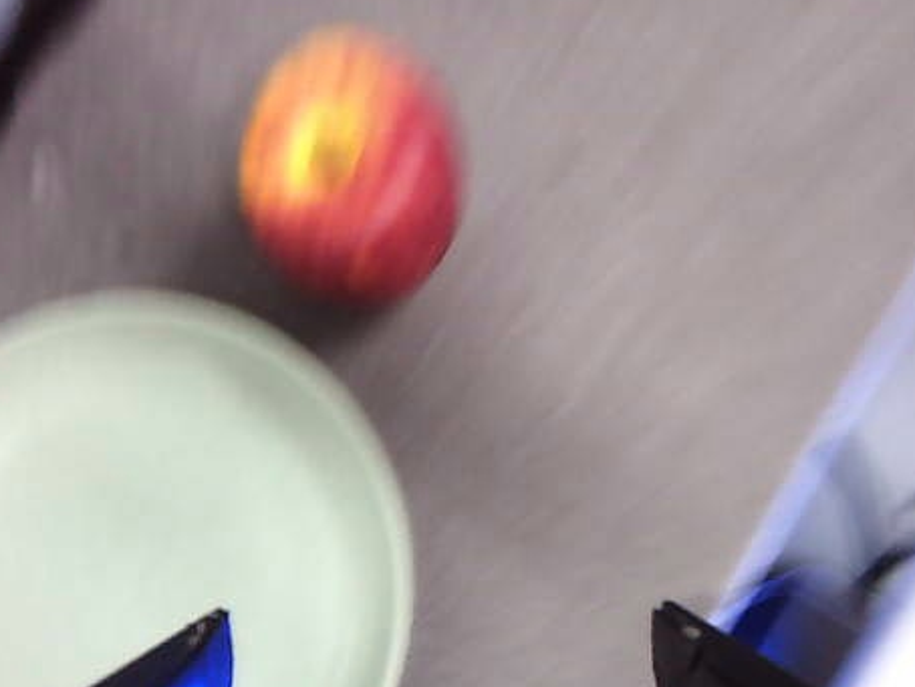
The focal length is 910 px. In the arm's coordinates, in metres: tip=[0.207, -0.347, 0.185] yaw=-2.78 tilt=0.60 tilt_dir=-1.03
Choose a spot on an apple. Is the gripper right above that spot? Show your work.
Apple: at (351, 168)
Spot straight below the gripper: (513, 655)
Gap right in the picture ≈ -0.038 m
Gap up in the picture ≈ 0.135 m
Picture right, in the arm's axes = (cos(yaw), sin(yaw)) = (cos(-2.78), sin(-2.78)) = (-0.935, -0.354)
Picture up, in the arm's axes = (-sin(yaw), cos(yaw)) = (0.354, -0.935)
Move = gap right · picture right + gap up · picture up = -0.038 · (-0.935, -0.354) + 0.135 · (0.354, -0.935) = (0.083, -0.113) m
Goal = tip + move = (0.207, -0.347) + (0.083, -0.113) = (0.290, -0.460) m
Length of the move = √(0.083² + (-0.113)²) = 0.140 m
Lined up (within 0.02 m)? 0.140 ≥ 0.02, so no
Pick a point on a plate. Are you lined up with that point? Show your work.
Plate: at (132, 462)
Spot straight below the gripper: (513, 655)
Gap right in the picture ≈ -0.131 m
Gap up in the picture ≈ 0.068 m
Picture right, in the arm's axes = (cos(yaw), sin(yaw)) = (cos(-2.78), sin(-2.78)) = (-0.935, -0.354)
Picture up, in the arm's axes = (-sin(yaw), cos(yaw)) = (0.354, -0.935)
Move = gap right · picture right + gap up · picture up = -0.131 · (-0.935, -0.354) + 0.068 · (0.354, -0.935) = (0.147, -0.017) m
Goal = tip + move = (0.207, -0.347) + (0.147, -0.017) = (0.354, -0.364) m
Length of the move = √(0.147² + (-0.017)²) = 0.148 m
Lined up (within 0.02 m)? 0.148 ≥ 0.02, so no
